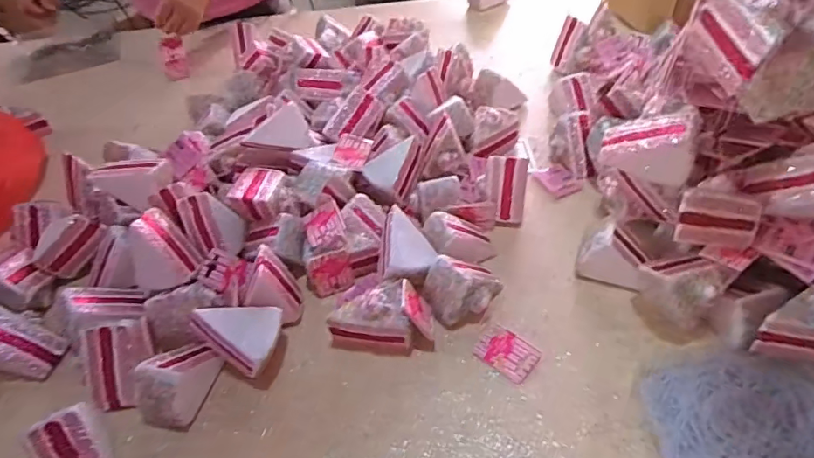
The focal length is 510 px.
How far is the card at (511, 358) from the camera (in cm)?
54.0
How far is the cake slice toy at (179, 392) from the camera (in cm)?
51.6
